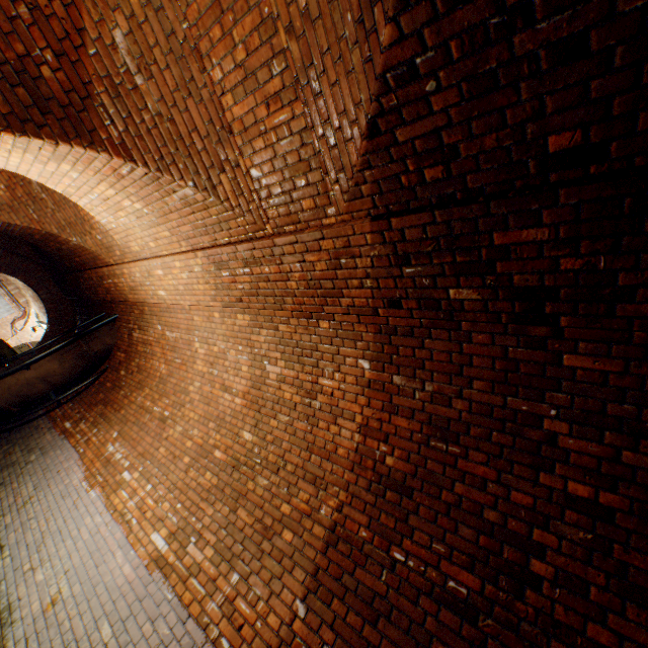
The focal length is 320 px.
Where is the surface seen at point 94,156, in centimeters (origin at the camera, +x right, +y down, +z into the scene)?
(-221, -161, 312)

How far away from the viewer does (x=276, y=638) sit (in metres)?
2.63

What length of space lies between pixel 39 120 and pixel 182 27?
5.18 ft

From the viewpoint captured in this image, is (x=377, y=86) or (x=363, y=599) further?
(x=363, y=599)

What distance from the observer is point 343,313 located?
9.95 feet

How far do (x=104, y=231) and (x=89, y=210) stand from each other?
4.42 ft

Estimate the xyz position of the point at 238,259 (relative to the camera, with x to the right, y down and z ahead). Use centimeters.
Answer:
(-95, -71, 358)

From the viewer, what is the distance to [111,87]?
9.29 ft

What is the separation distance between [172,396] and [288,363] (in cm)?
302

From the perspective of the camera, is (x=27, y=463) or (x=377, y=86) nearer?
(x=377, y=86)

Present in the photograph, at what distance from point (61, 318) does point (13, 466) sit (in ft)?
20.8

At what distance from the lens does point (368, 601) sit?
2555 mm

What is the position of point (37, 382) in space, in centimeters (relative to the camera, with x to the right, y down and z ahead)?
(-655, 133, 742)

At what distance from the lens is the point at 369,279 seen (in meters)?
2.62

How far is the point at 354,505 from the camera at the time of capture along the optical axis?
9.90 ft

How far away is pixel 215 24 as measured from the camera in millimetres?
2309

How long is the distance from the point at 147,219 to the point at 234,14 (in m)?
2.75

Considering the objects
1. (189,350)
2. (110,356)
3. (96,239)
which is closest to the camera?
(189,350)

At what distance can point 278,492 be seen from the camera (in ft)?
11.7

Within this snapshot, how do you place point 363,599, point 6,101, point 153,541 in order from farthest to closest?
point 153,541 > point 6,101 > point 363,599

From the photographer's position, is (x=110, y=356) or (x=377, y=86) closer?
(x=377, y=86)

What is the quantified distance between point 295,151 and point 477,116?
1.36 metres

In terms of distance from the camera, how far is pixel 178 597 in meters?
3.18
